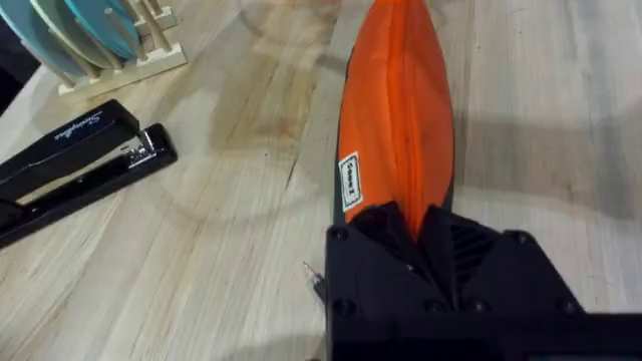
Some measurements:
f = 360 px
How far away does the stapler @ (x=71, y=170) sit from the point where this was shot? Tell me briefly.
Answer:
Looks like 281 millimeters.
Checking: how far is the stapler @ (x=71, y=170) from point (x=518, y=127)? Tell me briefly.
Answer:
About 355 millimeters, straight-line.
Is distance camera to point (x=518, y=127) smaller than 100 millimeters? Yes or no?
Answer:
No.
